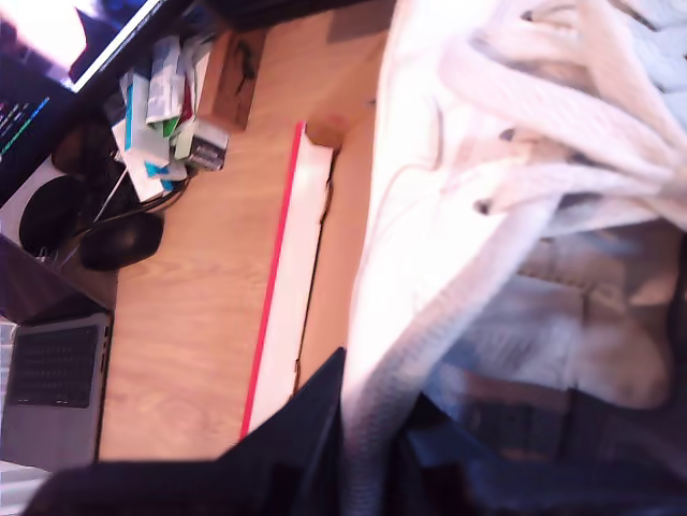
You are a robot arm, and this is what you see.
Prompt: Guess how far the spot at pixel (37, 94) is from the lens. (Unit: inches)
Response: about 23.2 inches

Prompt: How far is the spot at pixel (149, 383) from me, looking through this camera? (Unit: inches)
Response: about 25.2 inches

Prompt: Need to know the nearer one: the spot at pixel (33, 54) or the spot at pixel (327, 421).
Response: the spot at pixel (327, 421)

Prompt: What's the camera's distance to the spot at pixel (338, 129)? (Unit: inches)
Response: about 19.1 inches

Prompt: Not the pixel distance, the real one: how far is the spot at pixel (175, 116) from the spot at pixel (33, 54)? (Unit: inches)
Response: about 6.2 inches

Prompt: Checking: how far is the spot at pixel (175, 116) from my camera right now? (Unit: inches)
Response: about 23.9 inches

